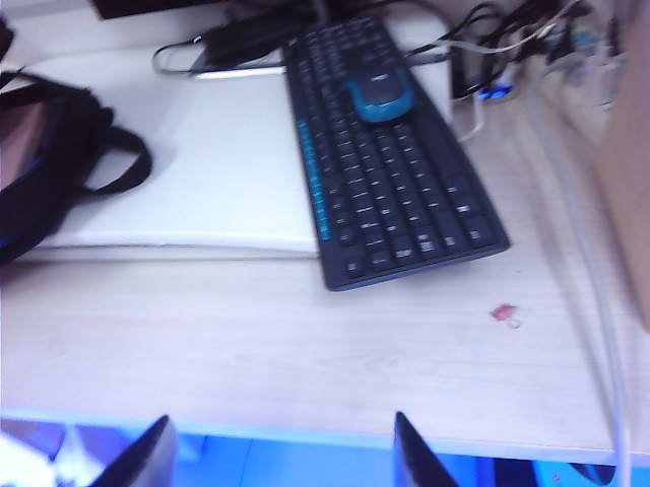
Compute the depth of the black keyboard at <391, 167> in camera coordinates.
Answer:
Looks like 41.6cm.
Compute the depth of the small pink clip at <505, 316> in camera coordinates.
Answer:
Looks like 38.3cm.
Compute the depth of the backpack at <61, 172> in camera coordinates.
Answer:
Looks like 48.0cm.
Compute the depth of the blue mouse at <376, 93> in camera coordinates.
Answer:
Looks like 44.6cm.
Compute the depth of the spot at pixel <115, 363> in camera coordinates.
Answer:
Looks like 42.4cm.
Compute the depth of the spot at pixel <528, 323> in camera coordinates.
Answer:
Looks like 37.5cm.
